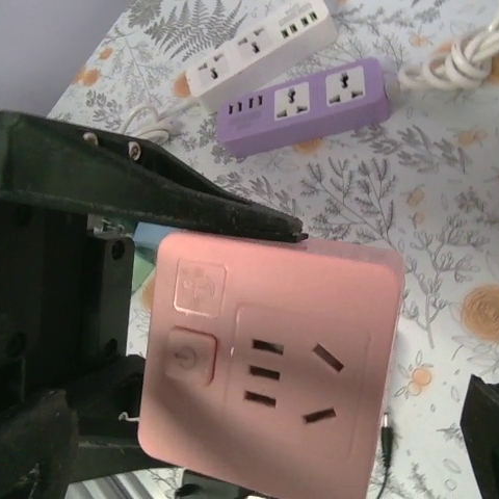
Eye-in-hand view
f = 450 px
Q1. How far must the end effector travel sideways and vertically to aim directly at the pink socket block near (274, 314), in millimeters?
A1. Left by 1 millimetre, up by 15 millimetres

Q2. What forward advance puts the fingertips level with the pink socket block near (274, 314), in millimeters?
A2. 14 millimetres

